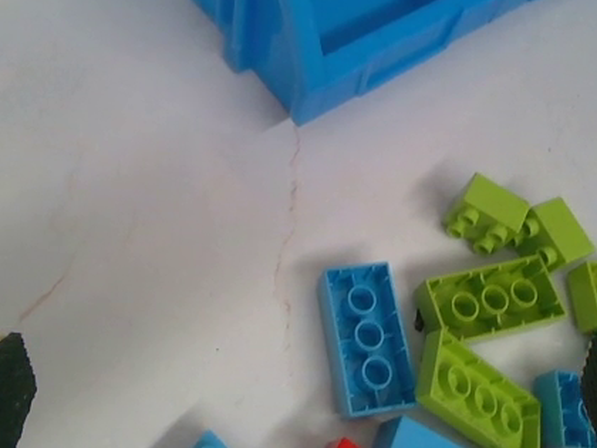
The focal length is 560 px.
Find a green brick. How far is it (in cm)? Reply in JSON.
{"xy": [461, 388], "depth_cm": 23.7}
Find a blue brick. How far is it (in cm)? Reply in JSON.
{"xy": [373, 374], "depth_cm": 24.4}
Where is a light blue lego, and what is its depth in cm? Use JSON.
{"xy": [569, 431], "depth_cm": 23.9}
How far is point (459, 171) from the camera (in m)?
0.32
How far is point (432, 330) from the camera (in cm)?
26.2
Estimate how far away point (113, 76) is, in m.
0.32
